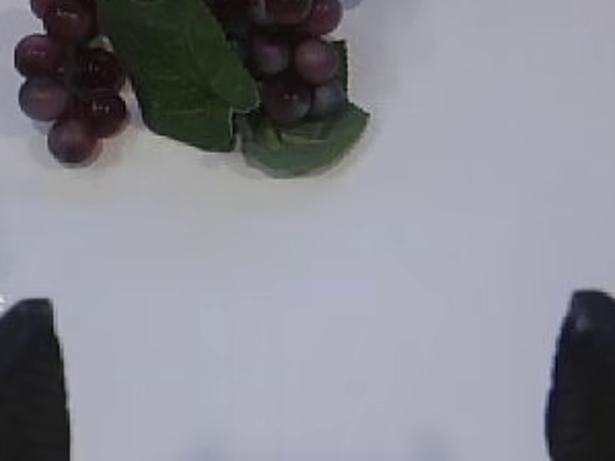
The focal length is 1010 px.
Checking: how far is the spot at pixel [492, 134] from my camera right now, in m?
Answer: Approximately 0.418 m.
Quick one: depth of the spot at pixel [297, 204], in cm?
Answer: Depth: 39.6 cm.
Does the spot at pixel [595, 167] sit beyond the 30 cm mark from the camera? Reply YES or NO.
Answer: YES
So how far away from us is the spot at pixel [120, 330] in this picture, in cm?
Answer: Around 36.5 cm.
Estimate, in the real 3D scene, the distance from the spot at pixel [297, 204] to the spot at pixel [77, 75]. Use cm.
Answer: Close to 10.2 cm.
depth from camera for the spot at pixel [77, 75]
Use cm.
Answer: Depth: 39.8 cm.
